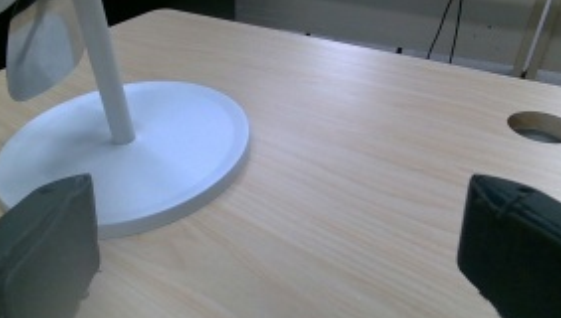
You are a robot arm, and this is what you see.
What depth does the camera see the surface at (510,277) at? No need to be exact. Don't use digits.
Answer:
eight centimetres
How far back from the lens is the surface at (556,191)? No need to be exact. Don't use digits.
Answer:
thirty centimetres
Compare the depth of the surface at (70,124) and the surface at (209,60). Which is farther?
Answer:
the surface at (209,60)
does the camera sit more than 20 centimetres from the surface at (10,148)
Return a boolean.
Answer:
true
Give me the depth of the surface at (225,159). No need to be exact. Don't use digits.
Answer:
thirty-two centimetres
Say the depth of the surface at (319,239). No need to be exact. Don't use digits.
Answer:
twenty-seven centimetres
